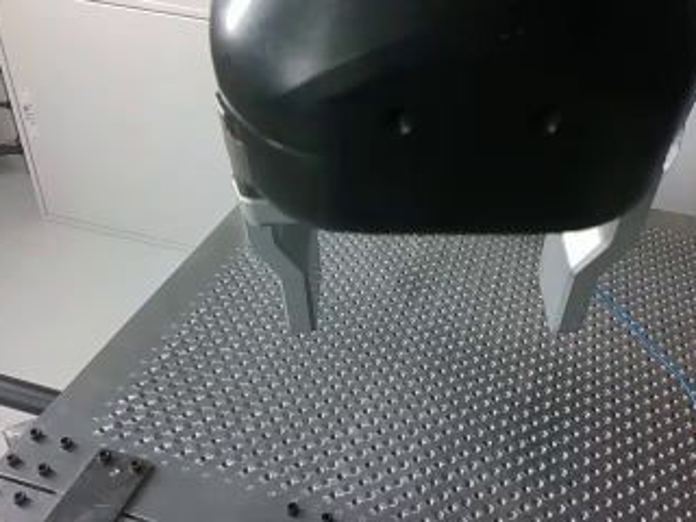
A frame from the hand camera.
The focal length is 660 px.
In the actual world, pixel (505, 420) is how far from pixel (560, 481)? (Unit: cm) Return JSON.
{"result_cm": 7.9}
How far into the scene is pixel (505, 420), counting from the camera? (Unit: cm) Return JSON.
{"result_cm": 64.0}
What depth does the camera see pixel (560, 481) at? (Unit: cm) Return JSON.
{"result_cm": 58.4}
Is pixel (477, 464) out past 90cm from the camera? Return JSON.
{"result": false}
Give the 3D distance separating pixel (477, 464) and pixel (175, 357). (Unit: cm) Return JSON.
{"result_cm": 32.3}
